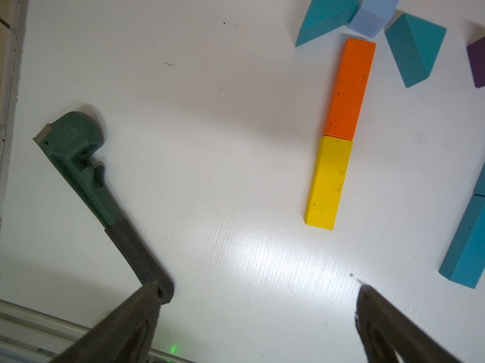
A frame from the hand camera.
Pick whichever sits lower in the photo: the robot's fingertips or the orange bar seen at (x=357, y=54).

the robot's fingertips

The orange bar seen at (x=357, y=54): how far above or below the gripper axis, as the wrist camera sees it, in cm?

10.2 up

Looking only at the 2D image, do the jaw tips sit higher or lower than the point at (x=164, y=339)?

higher

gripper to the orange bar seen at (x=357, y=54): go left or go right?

right

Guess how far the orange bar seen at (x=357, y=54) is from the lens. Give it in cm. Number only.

19.8

